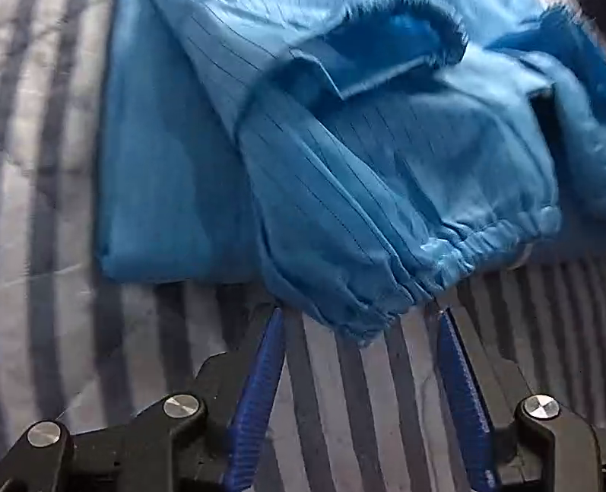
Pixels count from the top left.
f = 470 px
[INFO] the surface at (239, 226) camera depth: 6.2 inches
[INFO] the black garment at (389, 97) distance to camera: No black garment in this image
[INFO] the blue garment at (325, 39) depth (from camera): 5.6 inches
